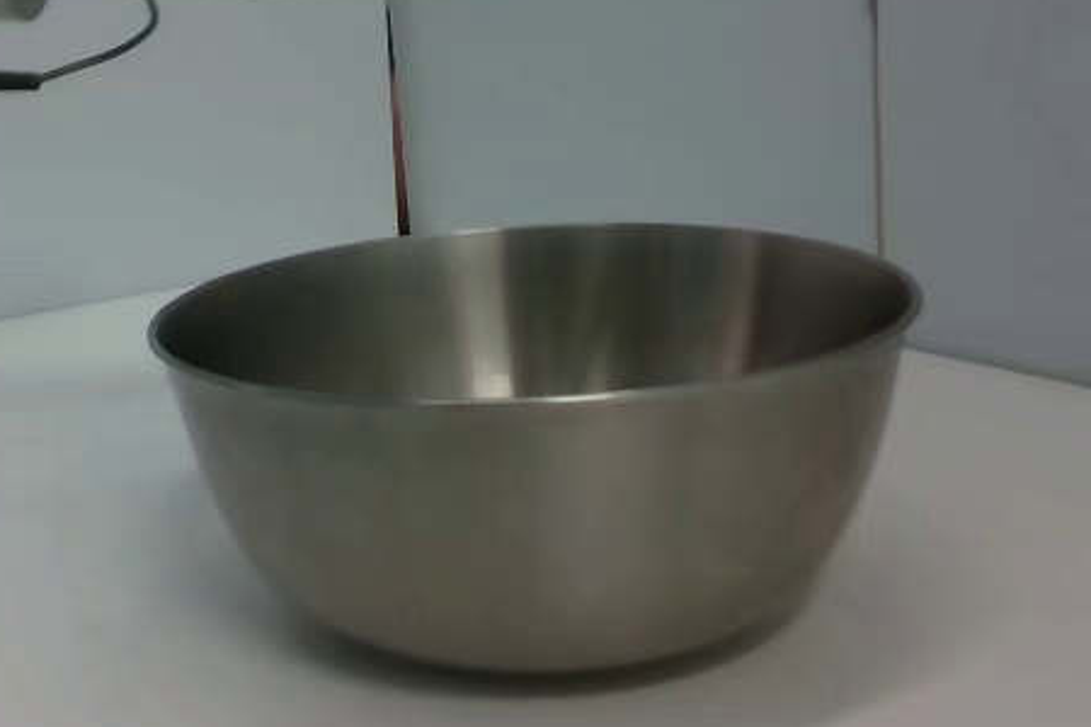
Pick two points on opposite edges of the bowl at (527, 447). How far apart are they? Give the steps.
Real span ≈ 17.5 cm
Edges: (195, 448), (876, 448)
Span in pixels = 876 - 195 = 681 px
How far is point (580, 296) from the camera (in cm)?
51.3
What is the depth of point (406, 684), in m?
0.393
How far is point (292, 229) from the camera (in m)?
0.968
